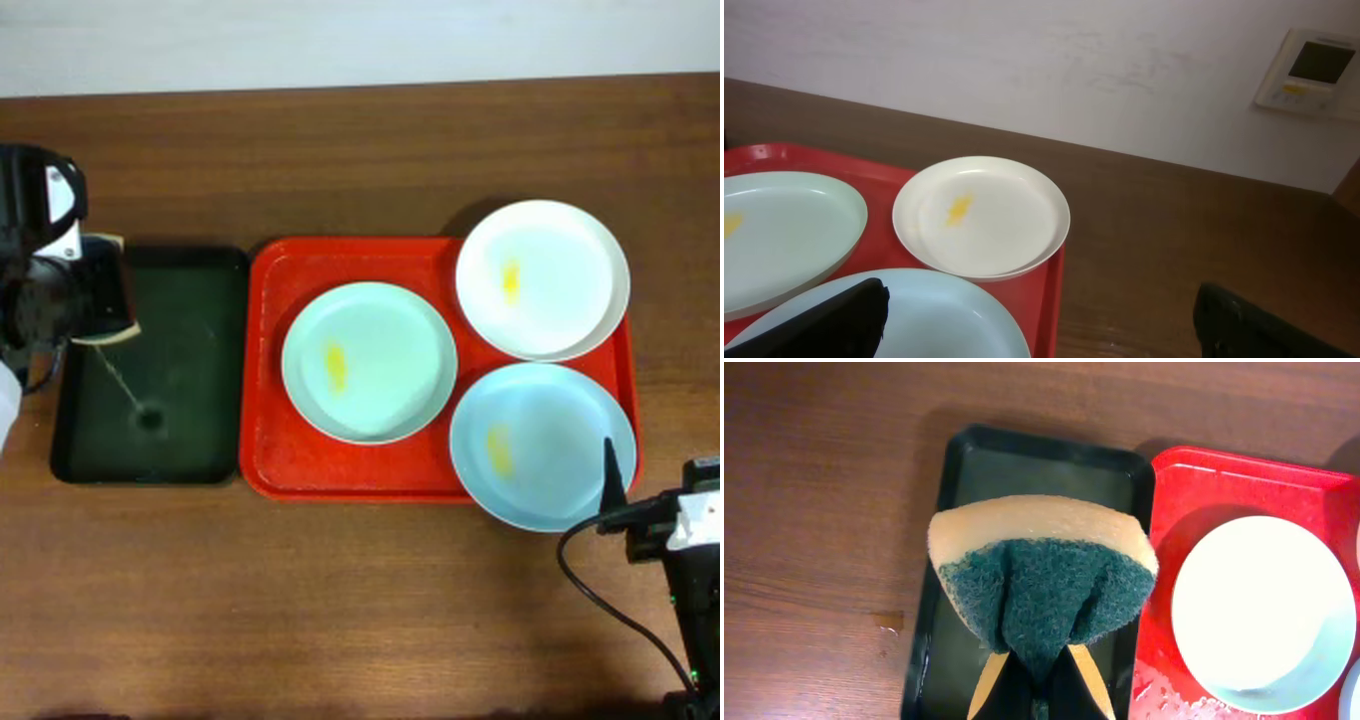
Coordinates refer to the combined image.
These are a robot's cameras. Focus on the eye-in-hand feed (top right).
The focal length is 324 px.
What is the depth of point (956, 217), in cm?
35.6
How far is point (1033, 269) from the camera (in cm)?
30.2
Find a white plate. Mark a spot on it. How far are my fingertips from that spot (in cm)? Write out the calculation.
Where the fingertips would meet: at (1038, 296), depth ≈ 9.5 cm
White plate: at (981, 215), depth ≈ 36.6 cm
Ahead = object depth - fingertip depth = 36.6 - 9.5 = 27.1 cm
Right of the fingertips ≈ -6.6 cm
Down from the fingertips ≈ 0.8 cm
Distance = sqrt(ahead^2 + right^2 + down^2) = sqrt(27.1^2 + (-6.6)^2 + 0.8^2) = 27.9 cm
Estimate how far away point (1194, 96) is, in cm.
56.3
